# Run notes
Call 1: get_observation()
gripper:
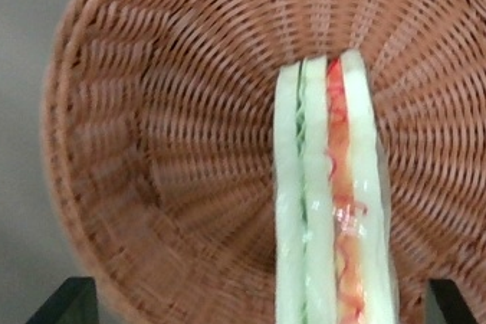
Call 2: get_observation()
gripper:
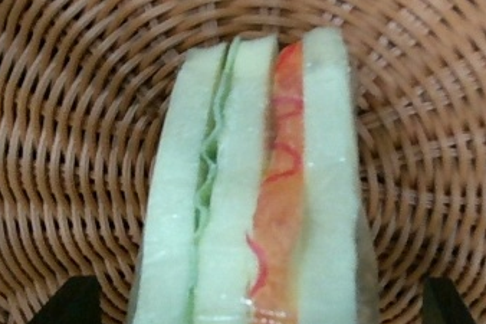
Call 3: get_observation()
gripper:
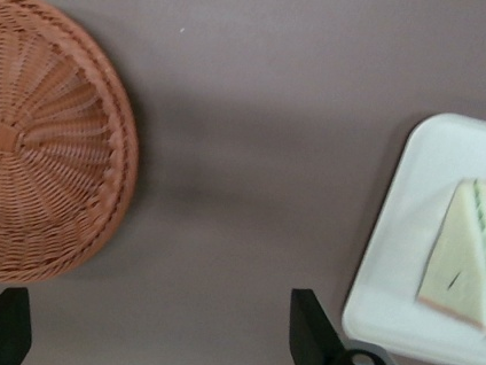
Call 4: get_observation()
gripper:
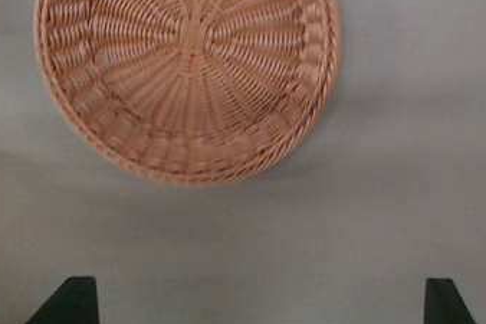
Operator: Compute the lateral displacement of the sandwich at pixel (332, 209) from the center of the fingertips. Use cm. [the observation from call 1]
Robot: right 2.4 cm
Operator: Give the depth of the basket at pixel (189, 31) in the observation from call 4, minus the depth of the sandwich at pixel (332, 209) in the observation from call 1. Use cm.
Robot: 31.4 cm
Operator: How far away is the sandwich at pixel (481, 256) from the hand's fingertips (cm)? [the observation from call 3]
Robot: 36.2 cm
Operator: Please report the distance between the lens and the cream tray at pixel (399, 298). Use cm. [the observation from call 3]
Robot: 48.4 cm
